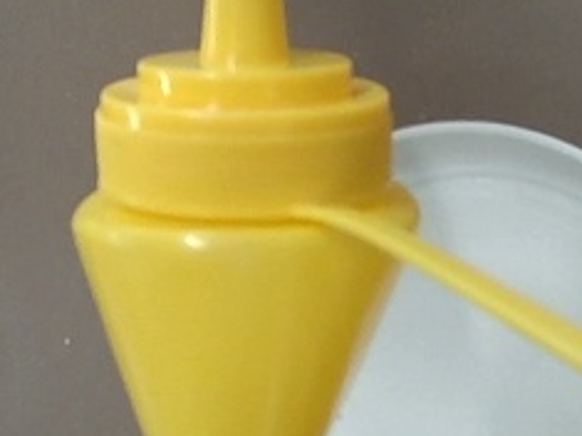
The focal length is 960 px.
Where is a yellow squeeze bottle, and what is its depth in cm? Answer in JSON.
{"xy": [238, 305], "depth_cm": 11.4}
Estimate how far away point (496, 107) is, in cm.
32.9
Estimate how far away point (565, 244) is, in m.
0.302
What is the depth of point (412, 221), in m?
0.122
